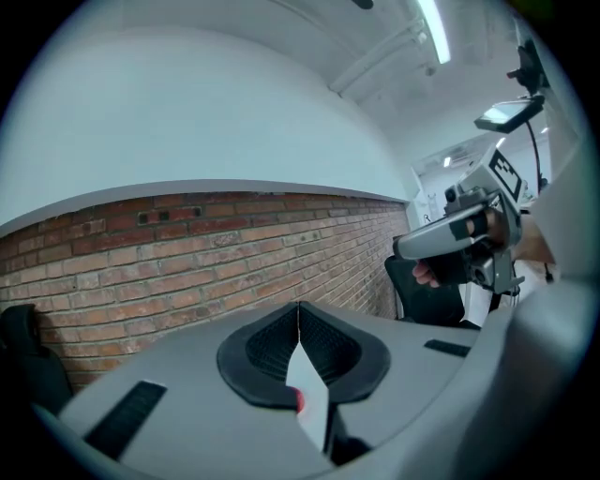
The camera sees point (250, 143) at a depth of 44.4 cm.
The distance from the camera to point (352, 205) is 103.3 cm.
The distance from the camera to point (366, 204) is 120.2 cm.
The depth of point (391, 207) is 171.6 cm.
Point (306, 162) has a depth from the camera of 60.1 cm.
